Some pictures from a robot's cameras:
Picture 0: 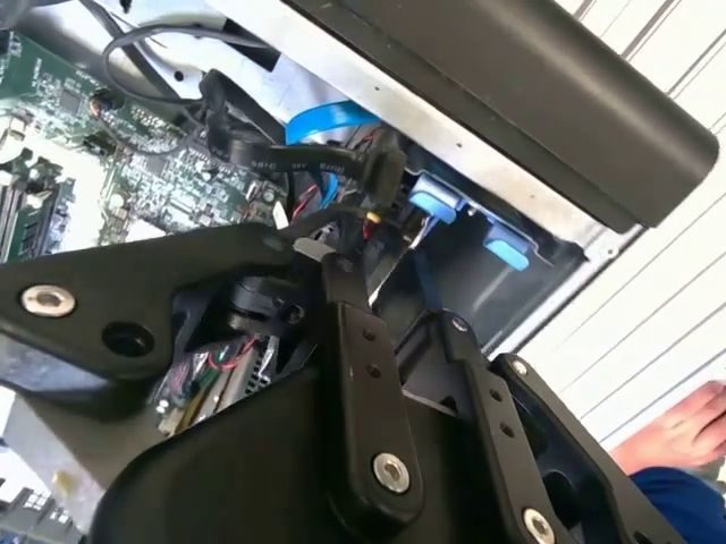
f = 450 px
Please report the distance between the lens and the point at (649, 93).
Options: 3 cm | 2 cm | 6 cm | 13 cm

13 cm

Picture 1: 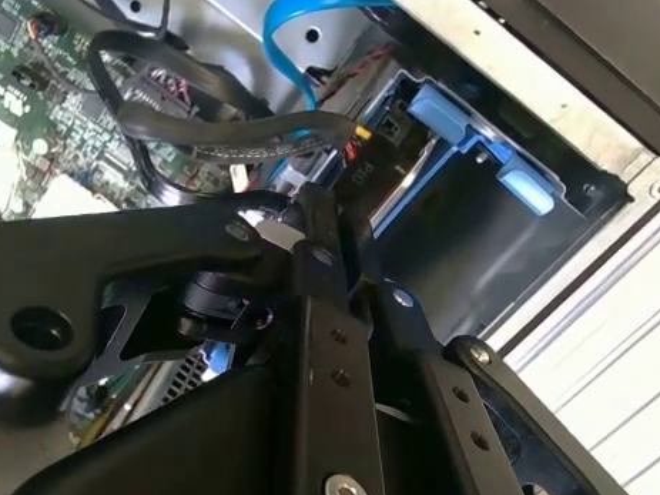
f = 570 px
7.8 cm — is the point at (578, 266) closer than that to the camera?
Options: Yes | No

No

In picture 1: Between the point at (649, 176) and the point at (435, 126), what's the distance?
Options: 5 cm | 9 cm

5 cm

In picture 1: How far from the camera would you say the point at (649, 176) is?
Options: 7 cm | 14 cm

14 cm

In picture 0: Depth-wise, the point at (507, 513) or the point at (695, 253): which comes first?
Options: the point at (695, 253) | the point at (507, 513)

the point at (507, 513)

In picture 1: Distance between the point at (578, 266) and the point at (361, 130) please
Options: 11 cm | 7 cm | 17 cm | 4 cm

7 cm

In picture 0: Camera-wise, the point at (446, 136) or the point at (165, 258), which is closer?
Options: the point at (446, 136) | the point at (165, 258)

the point at (165, 258)

